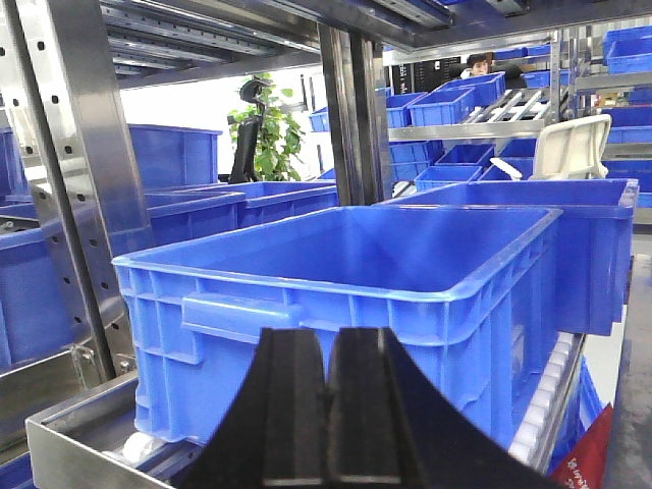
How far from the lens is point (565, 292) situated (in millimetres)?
651

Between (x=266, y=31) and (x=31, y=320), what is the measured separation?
61.6cm

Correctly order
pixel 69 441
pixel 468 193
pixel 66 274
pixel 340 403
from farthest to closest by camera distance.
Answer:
pixel 468 193 → pixel 66 274 → pixel 69 441 → pixel 340 403

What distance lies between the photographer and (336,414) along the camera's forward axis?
89 mm

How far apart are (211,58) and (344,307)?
107.0 centimetres

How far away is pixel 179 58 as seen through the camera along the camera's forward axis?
1207mm

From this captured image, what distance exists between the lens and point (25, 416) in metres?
0.562

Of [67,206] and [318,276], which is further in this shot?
[318,276]

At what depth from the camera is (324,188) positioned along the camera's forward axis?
112.7 centimetres

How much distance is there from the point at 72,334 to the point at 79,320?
21 millimetres

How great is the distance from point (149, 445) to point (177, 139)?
1031 mm

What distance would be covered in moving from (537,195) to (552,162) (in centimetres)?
131.5

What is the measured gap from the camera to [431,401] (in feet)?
0.295

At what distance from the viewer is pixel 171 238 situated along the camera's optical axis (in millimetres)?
773

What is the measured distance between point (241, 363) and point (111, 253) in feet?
0.765

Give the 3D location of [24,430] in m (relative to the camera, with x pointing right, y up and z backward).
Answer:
(-0.328, -0.218, -0.555)

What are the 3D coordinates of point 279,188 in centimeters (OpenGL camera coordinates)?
(-12.3, 11.2, -134.7)

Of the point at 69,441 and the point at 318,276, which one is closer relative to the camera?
the point at 69,441

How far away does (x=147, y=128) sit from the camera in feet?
4.064

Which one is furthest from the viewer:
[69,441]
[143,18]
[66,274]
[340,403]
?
[143,18]

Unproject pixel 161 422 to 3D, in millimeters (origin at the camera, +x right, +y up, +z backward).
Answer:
(-145, -170, -450)

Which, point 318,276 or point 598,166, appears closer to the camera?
point 318,276

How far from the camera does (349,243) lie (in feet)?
2.589
